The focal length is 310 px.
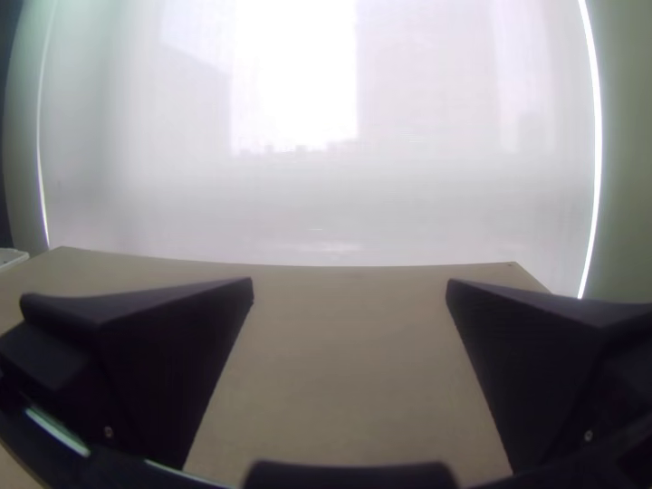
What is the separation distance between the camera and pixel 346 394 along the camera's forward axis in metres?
0.26

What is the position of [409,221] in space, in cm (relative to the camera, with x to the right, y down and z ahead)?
(18.0, -4.8, 65.2)

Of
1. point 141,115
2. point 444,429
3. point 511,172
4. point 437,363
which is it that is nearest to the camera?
point 444,429

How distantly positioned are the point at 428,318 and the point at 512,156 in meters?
0.44

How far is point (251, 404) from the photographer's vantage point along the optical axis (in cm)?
25.3

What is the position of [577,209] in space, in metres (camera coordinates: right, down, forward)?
(0.612, -0.066, 0.577)

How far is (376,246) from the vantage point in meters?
0.68

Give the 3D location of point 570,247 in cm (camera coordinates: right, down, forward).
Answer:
(60.8, 2.8, 60.7)

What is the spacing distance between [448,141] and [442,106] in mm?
77

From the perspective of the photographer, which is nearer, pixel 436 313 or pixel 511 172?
pixel 436 313

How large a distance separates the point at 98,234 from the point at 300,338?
85.5 centimetres

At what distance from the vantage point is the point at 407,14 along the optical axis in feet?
1.69

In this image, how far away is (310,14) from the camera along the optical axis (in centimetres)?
54.6

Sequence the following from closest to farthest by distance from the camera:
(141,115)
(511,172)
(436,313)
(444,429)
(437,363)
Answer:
(444,429) < (437,363) < (436,313) < (511,172) < (141,115)

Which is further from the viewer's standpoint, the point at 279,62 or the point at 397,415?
the point at 279,62

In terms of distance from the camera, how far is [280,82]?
60.5cm

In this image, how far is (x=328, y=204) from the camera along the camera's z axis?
2.194ft

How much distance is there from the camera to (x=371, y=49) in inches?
21.77

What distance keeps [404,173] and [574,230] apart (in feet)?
1.54

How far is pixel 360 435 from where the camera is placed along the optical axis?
21.5cm

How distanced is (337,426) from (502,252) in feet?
1.92

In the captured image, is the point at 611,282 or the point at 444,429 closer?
the point at 444,429

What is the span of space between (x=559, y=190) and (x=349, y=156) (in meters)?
0.51
